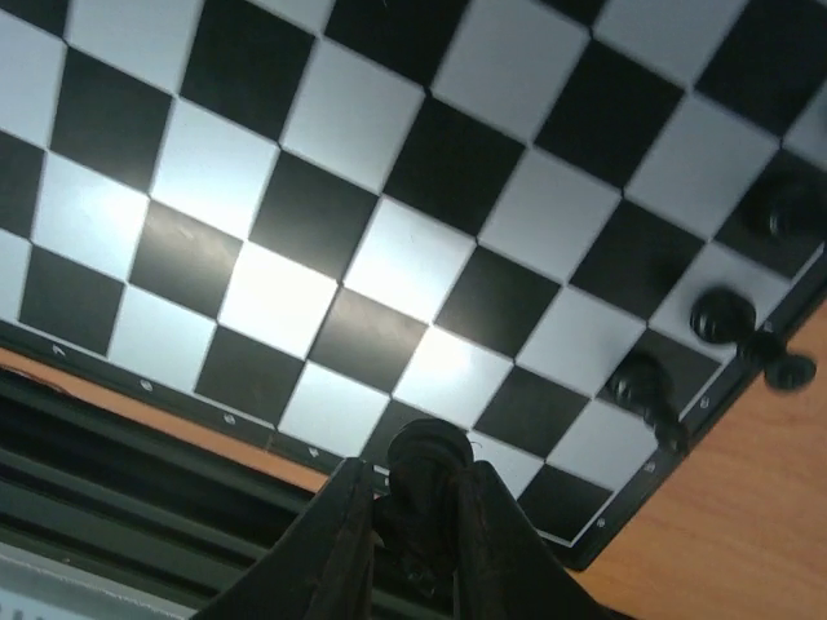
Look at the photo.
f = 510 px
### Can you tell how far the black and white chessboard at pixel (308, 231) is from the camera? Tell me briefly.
Measured from the camera, the black and white chessboard at pixel (308, 231) is 156 millimeters away.

